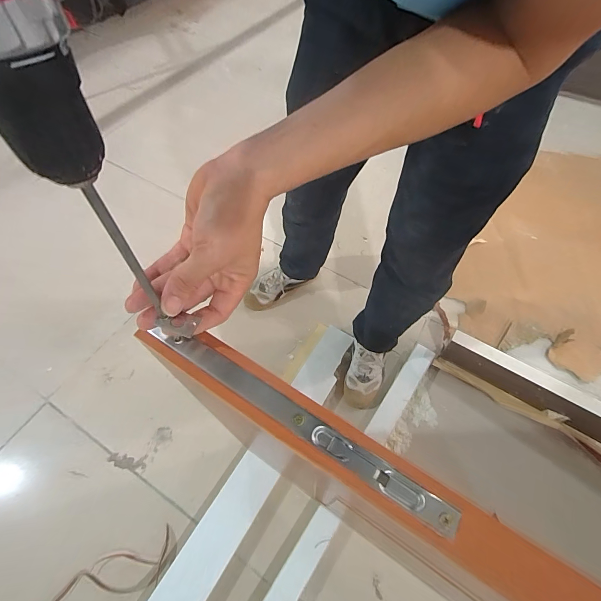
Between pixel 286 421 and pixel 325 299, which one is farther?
pixel 325 299

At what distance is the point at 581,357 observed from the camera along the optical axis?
40.47 inches

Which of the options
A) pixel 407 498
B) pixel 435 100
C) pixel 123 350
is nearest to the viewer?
pixel 407 498

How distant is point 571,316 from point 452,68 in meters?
1.183

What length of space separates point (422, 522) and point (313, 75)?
0.560 m

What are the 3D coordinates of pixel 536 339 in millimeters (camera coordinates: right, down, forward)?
(754, 125, 1062)

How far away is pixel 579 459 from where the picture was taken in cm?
90.5

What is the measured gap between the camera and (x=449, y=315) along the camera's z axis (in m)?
1.106

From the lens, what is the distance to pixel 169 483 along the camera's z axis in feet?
2.800

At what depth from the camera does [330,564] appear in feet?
2.521

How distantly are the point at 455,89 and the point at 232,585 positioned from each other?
3.200ft

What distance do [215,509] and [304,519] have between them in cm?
21.2

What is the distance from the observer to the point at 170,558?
29.90 inches

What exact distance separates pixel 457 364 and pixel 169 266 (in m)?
0.953

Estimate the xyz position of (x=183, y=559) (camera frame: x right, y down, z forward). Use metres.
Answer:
(-0.258, 0.573, 0.736)

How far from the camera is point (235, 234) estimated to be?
0.256 metres

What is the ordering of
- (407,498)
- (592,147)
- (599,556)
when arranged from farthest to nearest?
(592,147) > (599,556) > (407,498)

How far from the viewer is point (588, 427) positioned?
897 mm

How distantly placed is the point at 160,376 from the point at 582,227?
67.03 inches

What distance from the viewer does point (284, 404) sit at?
0.274 meters

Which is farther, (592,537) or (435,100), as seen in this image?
(592,537)

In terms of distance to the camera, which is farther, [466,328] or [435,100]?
[466,328]

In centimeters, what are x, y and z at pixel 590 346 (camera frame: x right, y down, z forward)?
(91.7, 14.5, 105.4)
